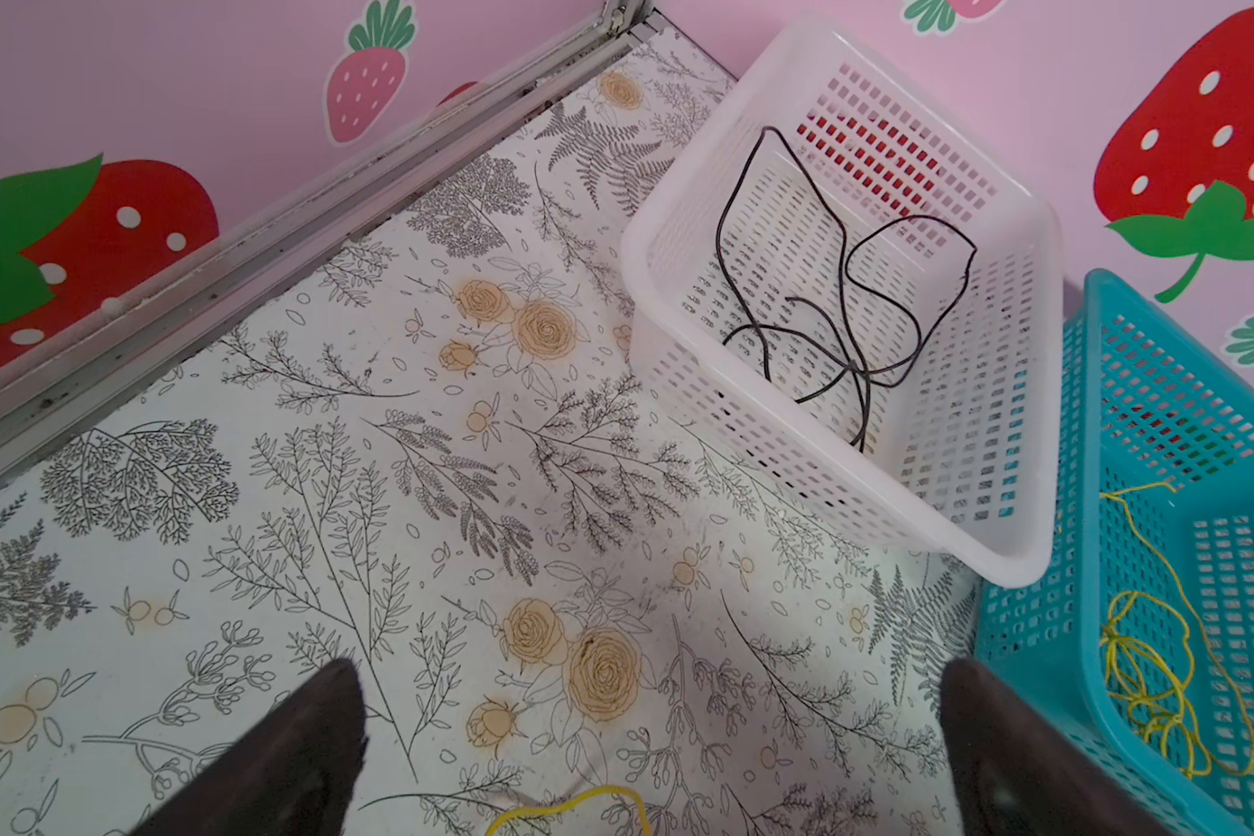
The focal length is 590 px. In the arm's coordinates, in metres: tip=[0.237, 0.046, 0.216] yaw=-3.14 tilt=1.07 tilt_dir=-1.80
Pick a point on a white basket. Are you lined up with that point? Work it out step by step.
White basket: pixel (948, 482)
Going straight down, the gripper lands at: (462, 735)
Offset right in the picture ~ 0.264 m
Offset up in the picture ~ 0.123 m
Picture right, in the arm's axes = (cos(yaw), sin(yaw)) = (cos(-3.14), sin(-3.14)) = (-1.000, -0.002)
Picture up, in the arm's axes = (-sin(yaw), cos(yaw)) = (0.002, -1.000)
Move = offset right * picture right + offset up * picture up = 0.264 * (-1.000, -0.002) + 0.123 * (0.002, -1.000) = (-0.264, -0.124) m
Target = tip + move = (0.237, 0.046) + (-0.264, -0.124) = (-0.027, -0.078) m
Distance to move = sqrt((-0.264)**2 + (-0.124)**2) = 0.292 m
Lined up (within 0.02 m)? 0.292 >= 0.02, so no
